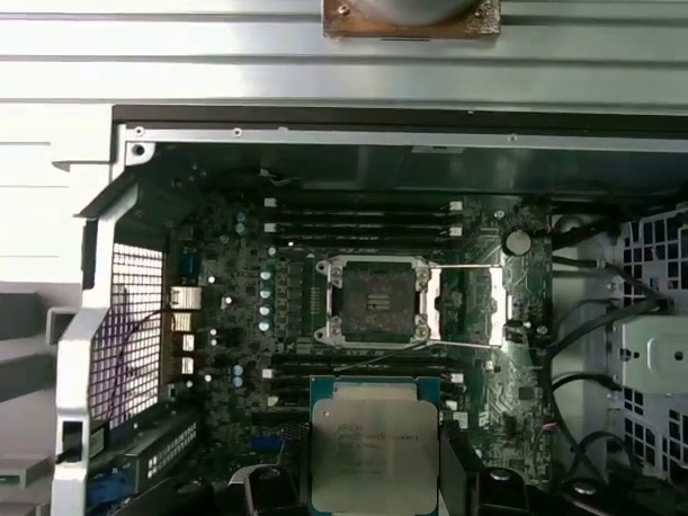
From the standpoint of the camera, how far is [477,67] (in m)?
0.403

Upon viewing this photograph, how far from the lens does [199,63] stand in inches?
15.95

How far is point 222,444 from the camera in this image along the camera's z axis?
36.2cm

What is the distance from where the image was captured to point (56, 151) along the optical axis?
0.742ft

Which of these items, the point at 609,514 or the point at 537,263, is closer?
the point at 609,514

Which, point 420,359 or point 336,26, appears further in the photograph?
point 336,26

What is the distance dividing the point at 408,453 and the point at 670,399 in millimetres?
269

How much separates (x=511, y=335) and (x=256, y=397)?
21.4 cm

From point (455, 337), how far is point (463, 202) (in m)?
0.111

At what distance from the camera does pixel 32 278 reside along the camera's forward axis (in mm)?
394

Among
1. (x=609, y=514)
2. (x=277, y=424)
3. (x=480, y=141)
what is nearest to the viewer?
(x=609, y=514)

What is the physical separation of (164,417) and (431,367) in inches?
8.13

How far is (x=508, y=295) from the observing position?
12.41 inches

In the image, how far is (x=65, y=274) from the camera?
394 mm

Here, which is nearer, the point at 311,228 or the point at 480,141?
the point at 480,141

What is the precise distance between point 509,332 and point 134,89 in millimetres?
390

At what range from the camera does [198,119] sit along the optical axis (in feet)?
0.738

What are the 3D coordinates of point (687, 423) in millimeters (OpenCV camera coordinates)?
(232, 111, 295)

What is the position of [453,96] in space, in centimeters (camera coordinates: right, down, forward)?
(9.8, -14.5, 40.2)

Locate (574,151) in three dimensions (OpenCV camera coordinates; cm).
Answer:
(11.9, -5.5, 22.9)

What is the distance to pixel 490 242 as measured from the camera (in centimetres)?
36.8

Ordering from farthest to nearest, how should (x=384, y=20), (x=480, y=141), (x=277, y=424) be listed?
(x=384, y=20) → (x=277, y=424) → (x=480, y=141)

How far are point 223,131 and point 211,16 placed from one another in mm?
248
